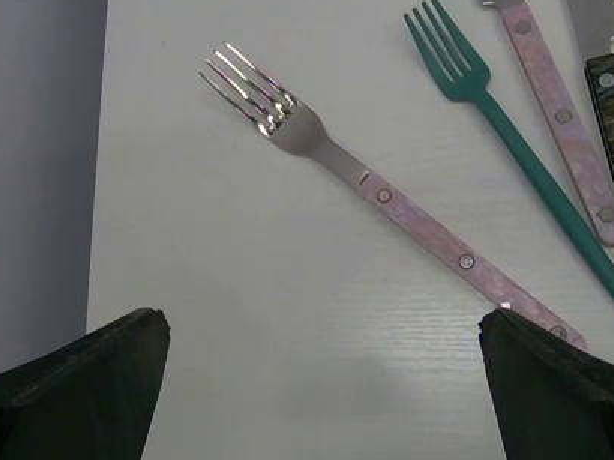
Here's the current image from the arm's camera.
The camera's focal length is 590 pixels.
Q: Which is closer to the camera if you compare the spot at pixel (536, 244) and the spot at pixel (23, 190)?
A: spot at pixel (536, 244)
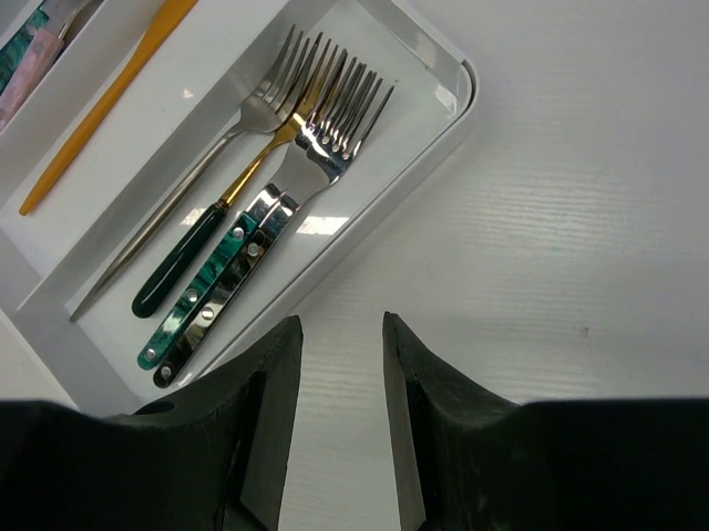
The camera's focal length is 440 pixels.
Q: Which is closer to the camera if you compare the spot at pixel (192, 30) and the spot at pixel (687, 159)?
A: spot at pixel (687, 159)
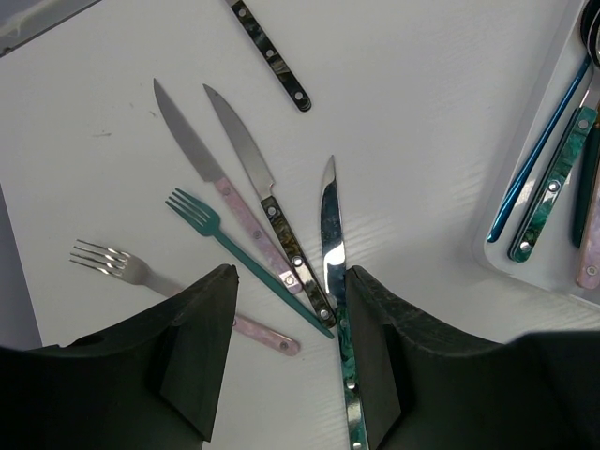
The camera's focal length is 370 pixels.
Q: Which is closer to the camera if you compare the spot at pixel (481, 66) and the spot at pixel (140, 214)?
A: spot at pixel (481, 66)
